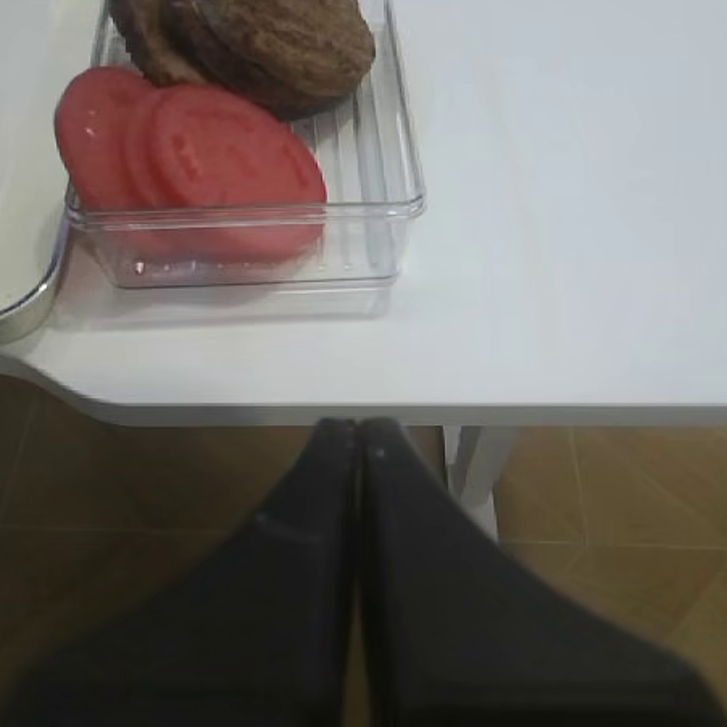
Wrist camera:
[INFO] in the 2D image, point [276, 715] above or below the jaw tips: Below
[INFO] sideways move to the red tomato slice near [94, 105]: Left by 10.4 cm
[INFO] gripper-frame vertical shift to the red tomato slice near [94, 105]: Up by 3.7 cm
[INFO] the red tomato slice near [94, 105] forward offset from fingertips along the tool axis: 22.2 cm
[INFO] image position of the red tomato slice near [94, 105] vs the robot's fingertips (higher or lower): Higher
